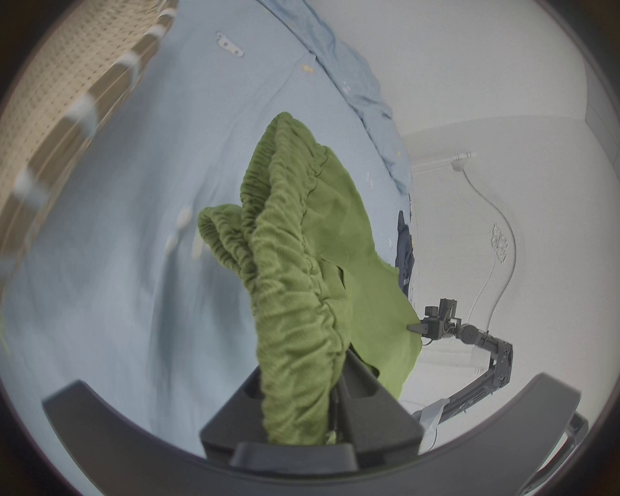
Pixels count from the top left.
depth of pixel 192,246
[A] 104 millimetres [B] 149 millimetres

A

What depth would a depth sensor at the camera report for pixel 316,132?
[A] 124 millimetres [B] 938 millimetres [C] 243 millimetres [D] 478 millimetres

C

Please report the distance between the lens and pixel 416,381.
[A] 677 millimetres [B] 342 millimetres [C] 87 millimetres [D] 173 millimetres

A

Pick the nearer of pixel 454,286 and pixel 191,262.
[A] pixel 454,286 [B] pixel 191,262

B

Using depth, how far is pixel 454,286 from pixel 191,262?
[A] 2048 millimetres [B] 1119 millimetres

B

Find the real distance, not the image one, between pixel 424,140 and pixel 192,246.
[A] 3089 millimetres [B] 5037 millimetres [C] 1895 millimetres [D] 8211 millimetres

C

